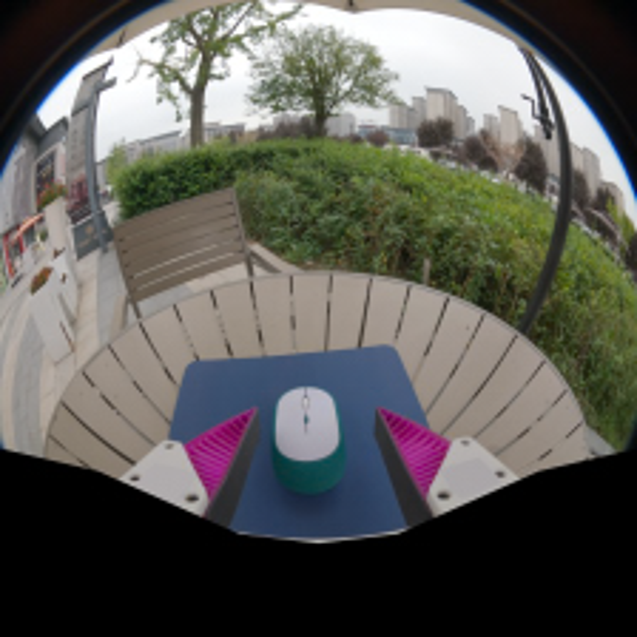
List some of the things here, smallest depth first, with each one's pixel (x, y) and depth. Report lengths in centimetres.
blue mouse pad: [365, 504]; 15.7 cm
brown slatted chair: [163, 248]; 69.3 cm

